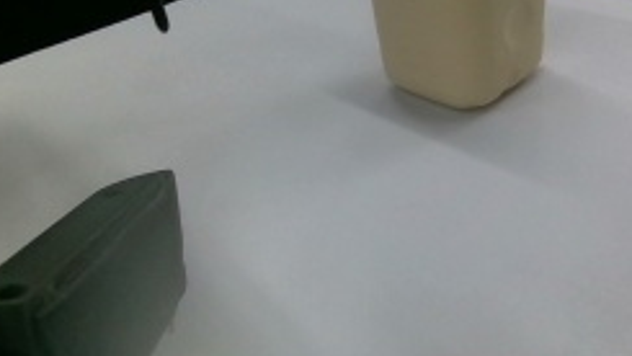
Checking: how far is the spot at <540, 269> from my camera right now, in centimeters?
22.4cm.
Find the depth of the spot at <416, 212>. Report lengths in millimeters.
268mm.
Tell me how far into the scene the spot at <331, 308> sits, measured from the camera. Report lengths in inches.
9.3in.
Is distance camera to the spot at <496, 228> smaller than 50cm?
Yes.
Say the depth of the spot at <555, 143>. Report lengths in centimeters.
28.4cm.
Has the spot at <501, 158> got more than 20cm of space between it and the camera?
Yes.
